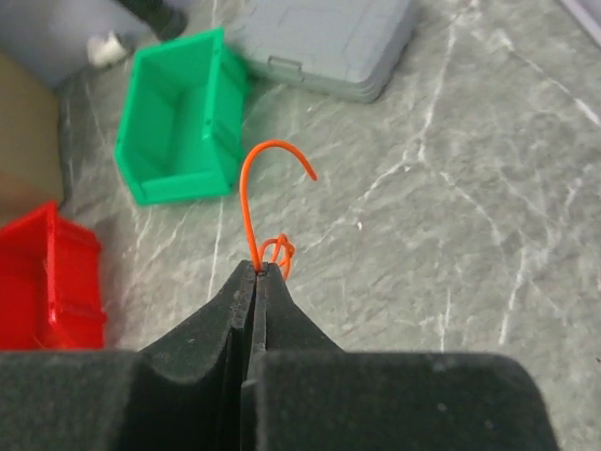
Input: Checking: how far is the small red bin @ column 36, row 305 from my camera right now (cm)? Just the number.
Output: 57.2
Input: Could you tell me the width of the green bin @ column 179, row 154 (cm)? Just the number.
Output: 13.1
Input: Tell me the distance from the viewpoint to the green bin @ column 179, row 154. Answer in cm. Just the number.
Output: 57.3
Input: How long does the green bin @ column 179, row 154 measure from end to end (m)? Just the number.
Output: 0.186
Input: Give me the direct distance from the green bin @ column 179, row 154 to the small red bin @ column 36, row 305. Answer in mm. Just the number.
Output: 256
